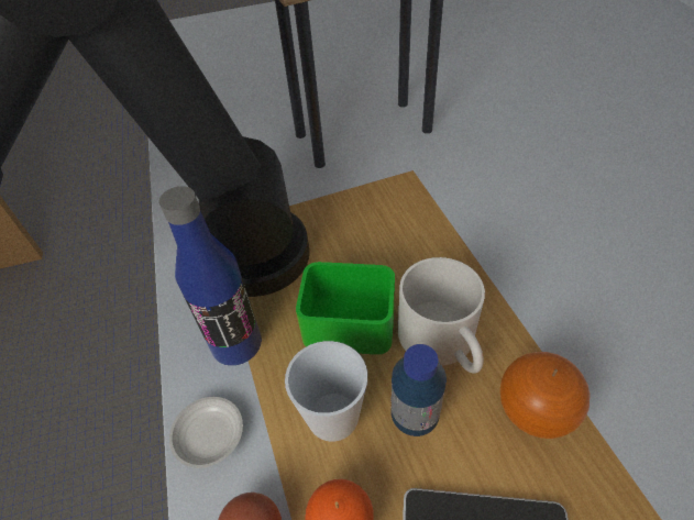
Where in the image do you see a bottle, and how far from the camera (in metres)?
(210, 281), 0.486 metres

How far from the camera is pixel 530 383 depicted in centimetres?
48.3

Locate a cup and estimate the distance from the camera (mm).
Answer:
[328,388], 553 mm

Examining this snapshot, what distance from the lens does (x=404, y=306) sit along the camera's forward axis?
0.539 m

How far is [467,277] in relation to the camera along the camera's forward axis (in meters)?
0.570

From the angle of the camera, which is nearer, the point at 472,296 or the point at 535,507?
the point at 535,507

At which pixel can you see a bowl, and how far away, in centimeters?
[206, 432], 54.0 centimeters

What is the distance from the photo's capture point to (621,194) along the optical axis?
0.741m

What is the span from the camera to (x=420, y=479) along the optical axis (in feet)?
1.645

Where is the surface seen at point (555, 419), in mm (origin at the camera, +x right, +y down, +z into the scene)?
(190, 145, 472)

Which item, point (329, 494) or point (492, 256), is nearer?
point (329, 494)

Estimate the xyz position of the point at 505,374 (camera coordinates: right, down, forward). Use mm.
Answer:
(157, 113, 515)

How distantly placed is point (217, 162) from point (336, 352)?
22.6cm

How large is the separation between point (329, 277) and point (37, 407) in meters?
1.187

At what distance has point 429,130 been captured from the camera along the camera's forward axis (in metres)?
0.852

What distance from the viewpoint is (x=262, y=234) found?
59.0 cm

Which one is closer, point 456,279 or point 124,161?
point 456,279

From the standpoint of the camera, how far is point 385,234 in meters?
0.714

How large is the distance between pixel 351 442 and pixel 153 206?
1.536 ft

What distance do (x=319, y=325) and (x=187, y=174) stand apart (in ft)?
0.687
